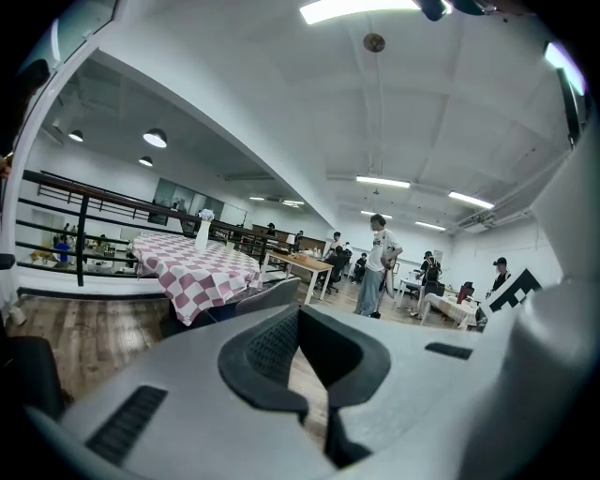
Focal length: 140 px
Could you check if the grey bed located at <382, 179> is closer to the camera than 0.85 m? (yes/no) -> No grey bed in view, so I can't say.
